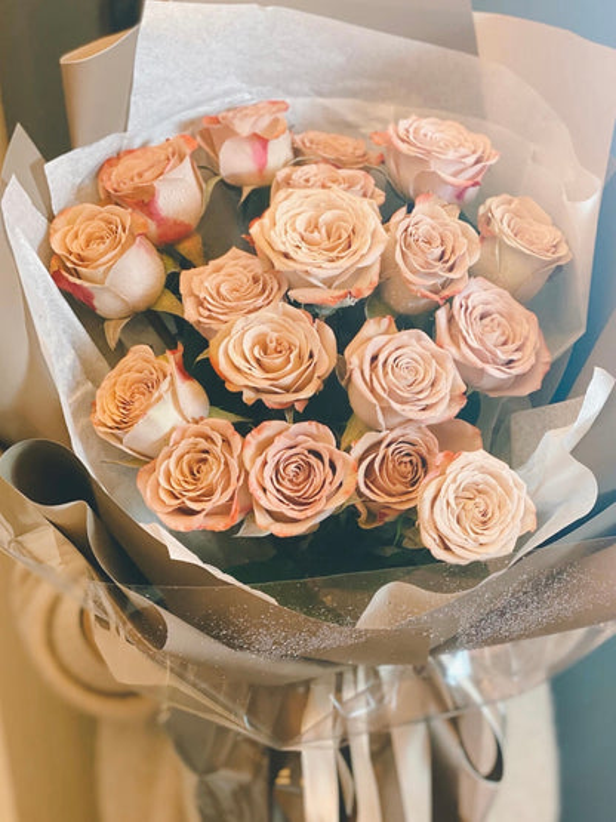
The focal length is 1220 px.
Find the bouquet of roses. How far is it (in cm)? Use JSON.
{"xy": [317, 332], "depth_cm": 62.7}
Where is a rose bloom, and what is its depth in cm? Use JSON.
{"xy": [322, 245], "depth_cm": 63.7}
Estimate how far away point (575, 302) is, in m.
0.70
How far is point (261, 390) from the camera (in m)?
0.62
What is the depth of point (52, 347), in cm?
64.0
